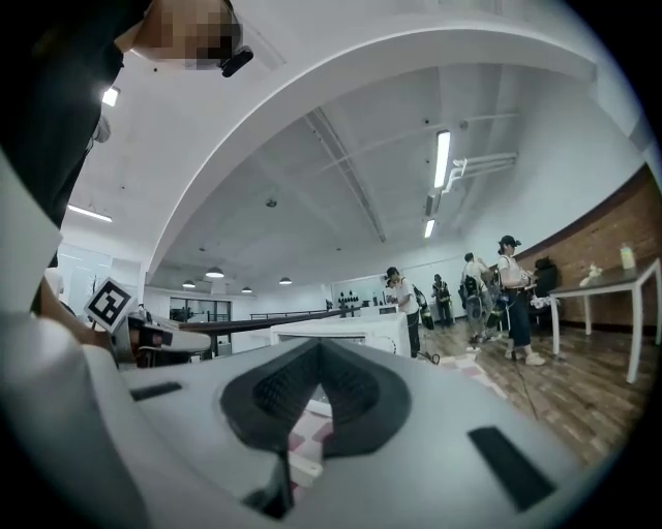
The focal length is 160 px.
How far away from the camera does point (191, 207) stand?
1326 millimetres

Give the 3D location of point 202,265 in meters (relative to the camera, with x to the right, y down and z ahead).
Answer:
(-5.303, 0.063, 5.837)

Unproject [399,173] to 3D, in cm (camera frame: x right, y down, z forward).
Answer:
(154.6, -184.1, 272.5)

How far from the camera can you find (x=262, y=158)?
230.0cm

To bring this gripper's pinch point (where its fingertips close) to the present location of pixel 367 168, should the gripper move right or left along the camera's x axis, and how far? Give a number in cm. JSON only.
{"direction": "right", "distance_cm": 84.7}

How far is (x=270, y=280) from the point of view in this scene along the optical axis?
6550 millimetres

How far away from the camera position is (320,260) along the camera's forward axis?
6346mm

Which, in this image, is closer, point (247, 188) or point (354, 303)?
point (247, 188)

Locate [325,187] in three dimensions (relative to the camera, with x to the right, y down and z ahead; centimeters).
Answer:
(3.8, -164.9, 317.9)

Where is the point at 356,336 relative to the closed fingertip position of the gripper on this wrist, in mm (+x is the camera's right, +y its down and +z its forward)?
(88, 128, 257)

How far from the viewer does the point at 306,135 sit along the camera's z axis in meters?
2.007

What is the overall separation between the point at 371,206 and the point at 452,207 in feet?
7.667

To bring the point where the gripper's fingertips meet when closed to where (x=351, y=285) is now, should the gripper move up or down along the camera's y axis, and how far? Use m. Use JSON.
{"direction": "down", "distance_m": 0.786}

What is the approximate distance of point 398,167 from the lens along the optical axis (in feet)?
8.510

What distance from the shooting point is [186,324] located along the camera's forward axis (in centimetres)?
69.5

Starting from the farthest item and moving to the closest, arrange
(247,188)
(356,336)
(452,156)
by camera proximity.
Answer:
(247,188) → (452,156) → (356,336)

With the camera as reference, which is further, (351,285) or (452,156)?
(351,285)

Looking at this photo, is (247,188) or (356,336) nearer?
(356,336)

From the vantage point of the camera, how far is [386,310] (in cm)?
228.8

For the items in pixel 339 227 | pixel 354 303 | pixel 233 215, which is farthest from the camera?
pixel 354 303

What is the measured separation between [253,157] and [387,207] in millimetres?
3339

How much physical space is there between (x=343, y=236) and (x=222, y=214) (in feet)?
12.704

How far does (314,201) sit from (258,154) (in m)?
1.712

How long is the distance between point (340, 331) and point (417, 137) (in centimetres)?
310.5

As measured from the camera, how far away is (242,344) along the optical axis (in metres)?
7.644

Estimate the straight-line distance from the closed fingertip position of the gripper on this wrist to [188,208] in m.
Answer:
2.007

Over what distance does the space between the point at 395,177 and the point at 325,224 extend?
242.8 centimetres
